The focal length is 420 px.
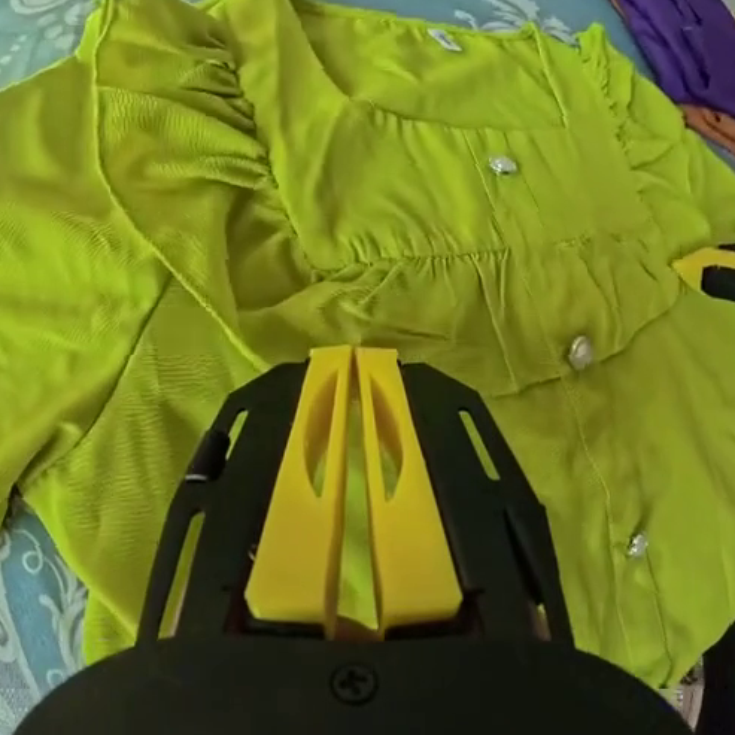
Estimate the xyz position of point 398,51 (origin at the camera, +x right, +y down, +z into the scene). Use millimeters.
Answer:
(28, -269, 297)

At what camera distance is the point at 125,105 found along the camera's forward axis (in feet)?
0.599

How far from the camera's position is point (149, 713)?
0.040 metres

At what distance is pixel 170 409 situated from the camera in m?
0.191

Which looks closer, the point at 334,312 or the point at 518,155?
the point at 334,312

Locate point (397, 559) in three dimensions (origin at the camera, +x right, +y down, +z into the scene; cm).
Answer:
(0.5, 3.4, 6.9)

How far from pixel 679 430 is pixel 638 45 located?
2.064 ft

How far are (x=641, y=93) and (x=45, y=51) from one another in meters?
0.612

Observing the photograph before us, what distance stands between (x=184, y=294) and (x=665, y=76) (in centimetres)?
67.9

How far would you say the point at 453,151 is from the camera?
0.289 m

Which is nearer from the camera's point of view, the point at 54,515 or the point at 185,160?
the point at 54,515

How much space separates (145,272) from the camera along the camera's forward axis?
194 millimetres

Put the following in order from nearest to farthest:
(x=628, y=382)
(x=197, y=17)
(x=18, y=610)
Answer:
1. (x=18, y=610)
2. (x=197, y=17)
3. (x=628, y=382)

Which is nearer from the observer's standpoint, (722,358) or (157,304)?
(157,304)

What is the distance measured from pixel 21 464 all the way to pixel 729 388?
1.867 ft

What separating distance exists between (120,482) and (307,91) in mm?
261

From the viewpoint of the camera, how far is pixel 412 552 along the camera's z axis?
70 millimetres

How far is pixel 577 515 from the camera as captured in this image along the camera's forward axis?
0.248m

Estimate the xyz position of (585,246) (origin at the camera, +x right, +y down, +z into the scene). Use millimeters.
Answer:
(178, -98, 308)

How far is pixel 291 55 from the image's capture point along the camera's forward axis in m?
0.240

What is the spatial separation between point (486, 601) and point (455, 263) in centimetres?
23.2

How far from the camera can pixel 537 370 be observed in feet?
0.871

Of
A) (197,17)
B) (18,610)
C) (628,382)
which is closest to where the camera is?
(18,610)
